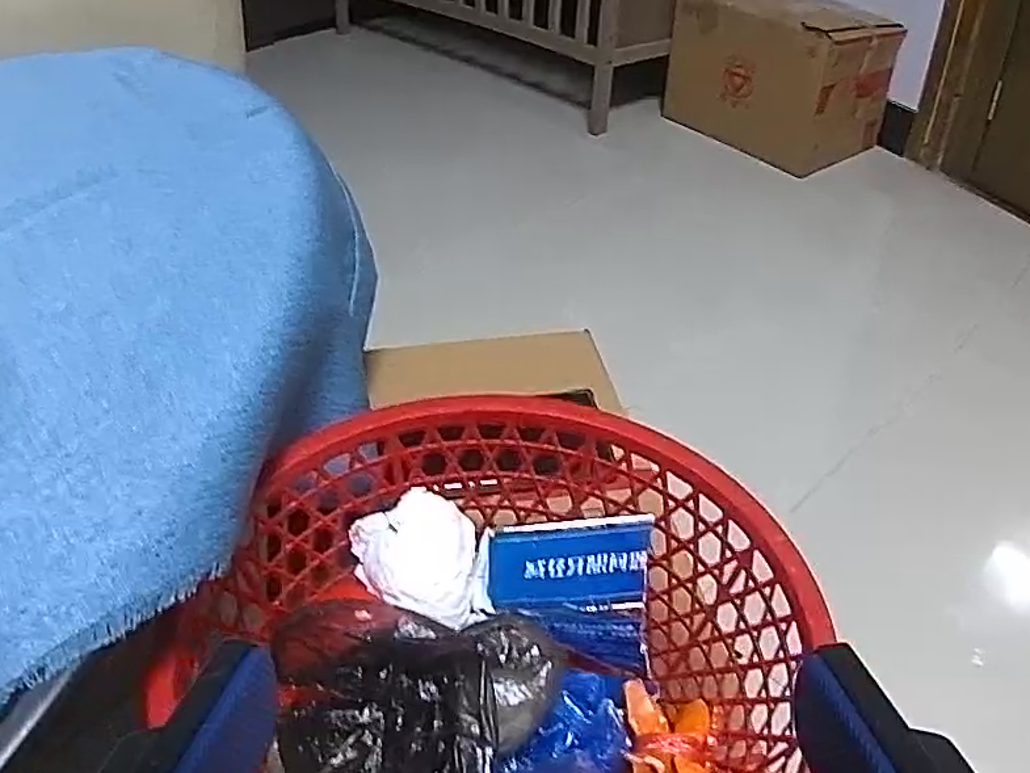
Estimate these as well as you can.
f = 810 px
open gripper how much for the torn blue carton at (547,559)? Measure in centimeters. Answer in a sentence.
Measured across, the torn blue carton at (547,559) comes to 3.7 centimeters.

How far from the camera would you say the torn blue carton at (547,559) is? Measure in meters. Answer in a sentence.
The z-distance from the camera to the torn blue carton at (547,559) is 0.341 meters.

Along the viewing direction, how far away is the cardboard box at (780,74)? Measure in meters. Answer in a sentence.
The cardboard box at (780,74) is at a depth of 1.693 meters.

